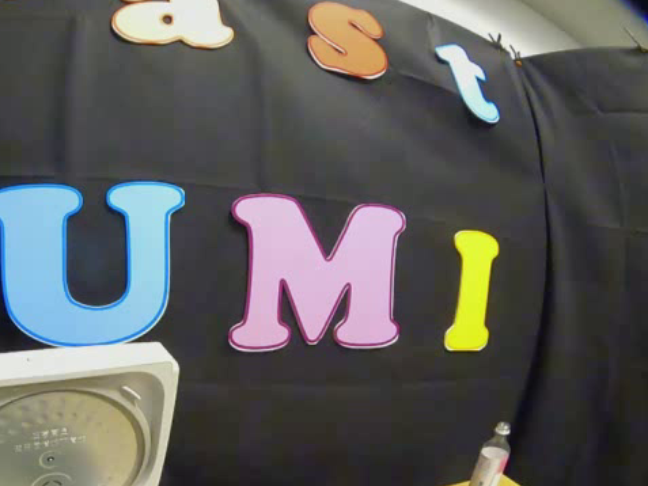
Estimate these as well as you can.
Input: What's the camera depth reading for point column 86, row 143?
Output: 64.1 cm.
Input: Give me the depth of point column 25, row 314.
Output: 55.7 cm.
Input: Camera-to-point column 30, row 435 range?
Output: 26.1 cm.
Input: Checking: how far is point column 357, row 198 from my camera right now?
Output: 87.3 cm.
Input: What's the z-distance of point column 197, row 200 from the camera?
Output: 72.0 cm.
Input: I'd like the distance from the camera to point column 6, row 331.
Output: 53.6 cm.
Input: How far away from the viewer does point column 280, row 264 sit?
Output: 77.4 cm.
